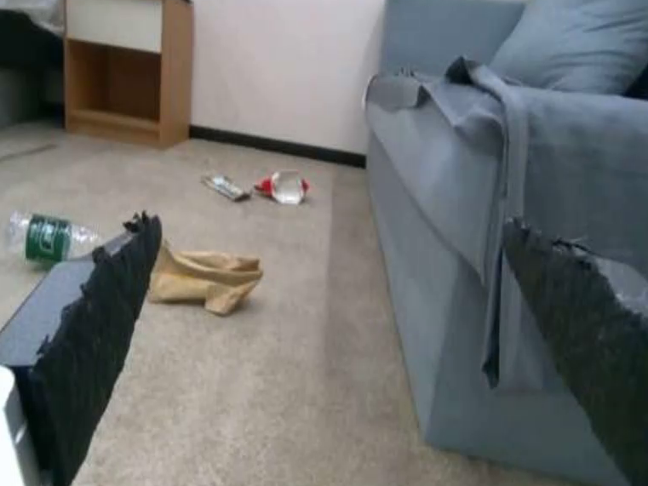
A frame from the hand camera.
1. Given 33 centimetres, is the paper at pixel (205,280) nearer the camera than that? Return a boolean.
false
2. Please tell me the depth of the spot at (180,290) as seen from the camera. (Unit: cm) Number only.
64.5
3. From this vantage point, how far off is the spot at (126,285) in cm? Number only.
9.6
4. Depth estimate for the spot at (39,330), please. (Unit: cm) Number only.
7.3
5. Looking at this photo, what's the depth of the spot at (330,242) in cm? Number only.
101.6
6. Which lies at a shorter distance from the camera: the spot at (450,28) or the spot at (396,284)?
spot at (396,284)
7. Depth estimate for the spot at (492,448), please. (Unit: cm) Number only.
47.8
